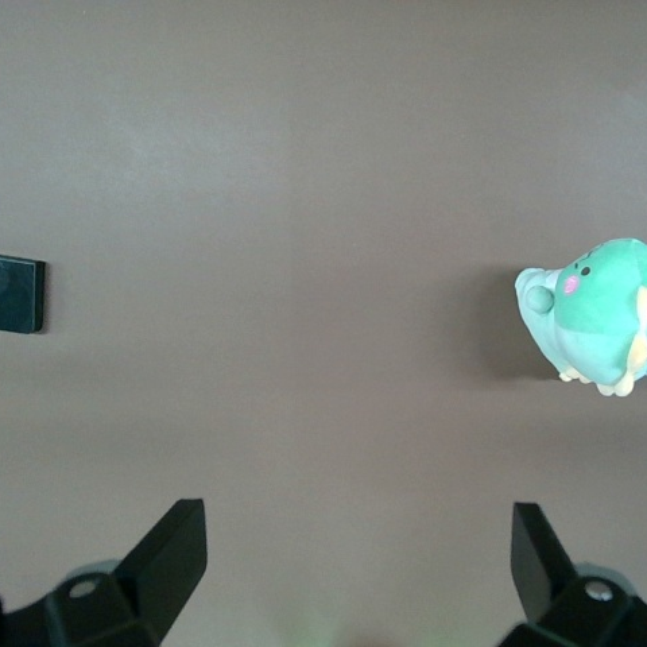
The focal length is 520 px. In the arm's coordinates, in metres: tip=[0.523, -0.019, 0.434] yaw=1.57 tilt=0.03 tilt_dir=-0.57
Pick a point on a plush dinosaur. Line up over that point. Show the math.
Plush dinosaur: pixel (603, 316)
Going straight down, the gripper lands at: (392, 322)
Error right in the picture ≈ 0.175 m
Error up in the picture ≈ 0.027 m
Picture right, in the arm's axes = (cos(yaw), sin(yaw)) = (cos(1.57), sin(1.57)) = (0.001, 1.000)
Picture up, in the arm's axes = (-sin(yaw), cos(yaw)) = (-1.000, 0.001)
Move = error right × picture right + error up × picture up = 0.175 × (0.001, 1.000) + 0.027 × (-1.000, 0.001) = (-0.027, 0.175) m
Goal = tip + move = (0.523, -0.019) + (-0.027, 0.175) = (0.496, 0.156) m
Distance to move = √((-0.027)² + 0.175²) = 0.177 m
Lined up already (within 0.02 m)? 0.177 ≥ 0.02, so no
